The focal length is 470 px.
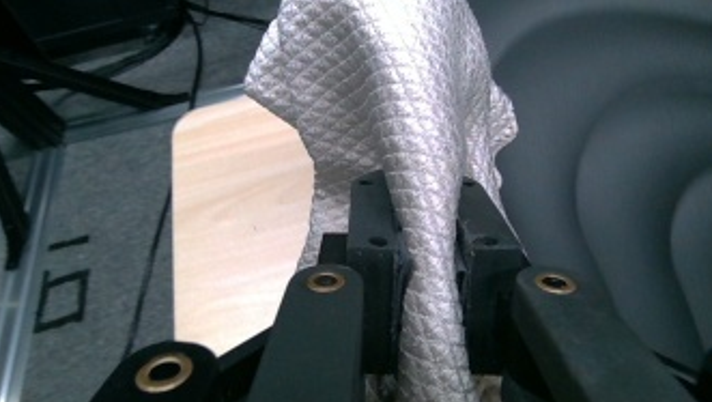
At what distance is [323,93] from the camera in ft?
0.382

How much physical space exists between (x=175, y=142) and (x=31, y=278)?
91.5 centimetres

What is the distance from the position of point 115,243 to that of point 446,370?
1.156 metres

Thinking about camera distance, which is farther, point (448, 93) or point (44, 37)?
point (44, 37)

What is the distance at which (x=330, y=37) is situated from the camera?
0.103 metres

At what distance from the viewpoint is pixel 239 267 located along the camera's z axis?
0.329 m

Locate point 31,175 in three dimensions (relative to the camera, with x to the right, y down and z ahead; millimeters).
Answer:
(-830, -67, 1205)

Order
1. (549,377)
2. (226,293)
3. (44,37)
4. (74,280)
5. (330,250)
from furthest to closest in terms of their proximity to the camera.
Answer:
(44,37), (74,280), (226,293), (330,250), (549,377)

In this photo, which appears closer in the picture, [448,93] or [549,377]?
[549,377]

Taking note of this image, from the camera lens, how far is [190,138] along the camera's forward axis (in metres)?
0.394

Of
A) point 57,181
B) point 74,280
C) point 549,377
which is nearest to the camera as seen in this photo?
point 549,377

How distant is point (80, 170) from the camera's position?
3.956 feet

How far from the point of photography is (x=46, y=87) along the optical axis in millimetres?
1271

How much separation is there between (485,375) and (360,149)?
6.5 cm

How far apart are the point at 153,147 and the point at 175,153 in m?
0.909

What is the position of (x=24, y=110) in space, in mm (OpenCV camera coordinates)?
(-811, -222, 1150)

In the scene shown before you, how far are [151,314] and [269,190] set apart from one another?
0.766 metres

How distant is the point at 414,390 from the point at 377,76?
0.060 meters

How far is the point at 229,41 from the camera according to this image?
1.378 meters

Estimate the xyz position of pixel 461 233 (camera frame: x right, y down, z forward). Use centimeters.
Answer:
(2.0, 0.6, 8.8)

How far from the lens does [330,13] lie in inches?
3.93

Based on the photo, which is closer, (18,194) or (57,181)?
(18,194)

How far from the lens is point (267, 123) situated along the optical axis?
0.390m
